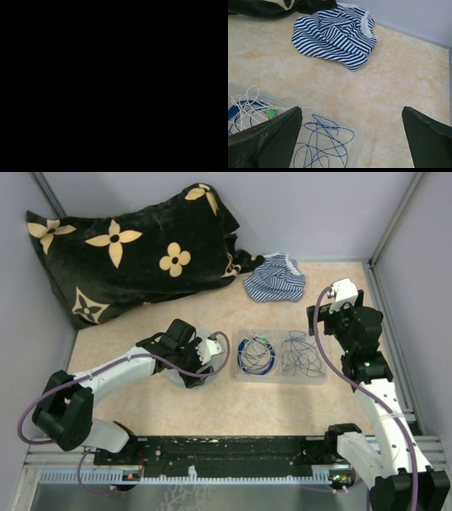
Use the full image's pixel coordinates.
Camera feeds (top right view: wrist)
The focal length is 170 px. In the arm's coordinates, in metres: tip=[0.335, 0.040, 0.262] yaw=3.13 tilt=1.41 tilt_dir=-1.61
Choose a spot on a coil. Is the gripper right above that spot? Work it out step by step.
Coil: pixel (240, 109)
Where the gripper would land: (333, 154)
Error right in the image ≈ -0.201 m
Error up in the image ≈ 0.080 m
Image right, in the arm's axes = (cos(yaw), sin(yaw)) = (cos(3.13), sin(3.13)) = (-1.000, 0.012)
Image up, in the arm's axes = (-sin(yaw), cos(yaw)) = (-0.012, -1.000)
Move = error right * image right + error up * image up = -0.201 * (-1.000, 0.012) + 0.080 * (-0.012, -1.000) = (0.200, -0.082) m
New position = tip + move = (0.335, 0.040) + (0.200, -0.082) = (0.535, -0.042) m
Distance to move = sqrt(0.200^2 + (-0.082)^2) = 0.216 m
Lined up (within 0.02 m)? 0.216 >= 0.02, so no
